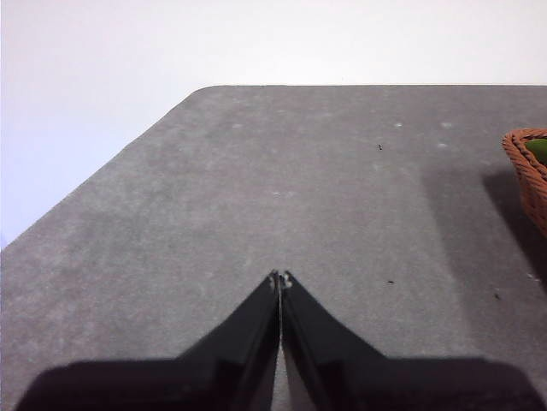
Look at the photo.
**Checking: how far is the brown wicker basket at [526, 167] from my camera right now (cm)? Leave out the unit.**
30.9

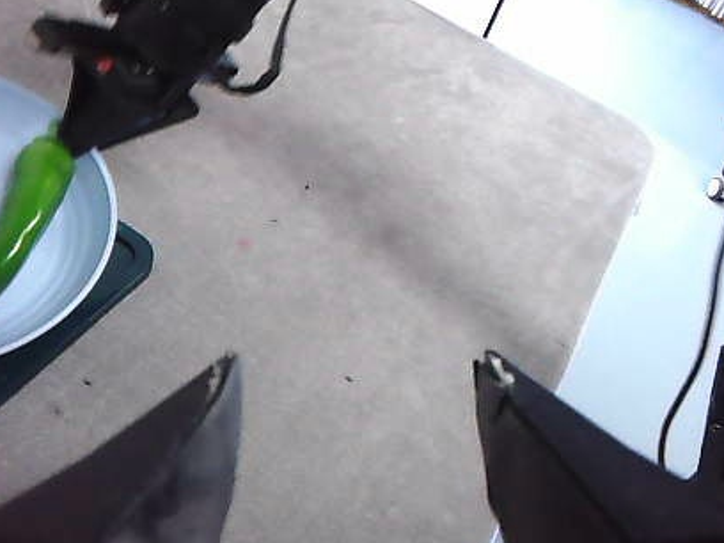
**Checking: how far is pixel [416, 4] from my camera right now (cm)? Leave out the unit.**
93.6

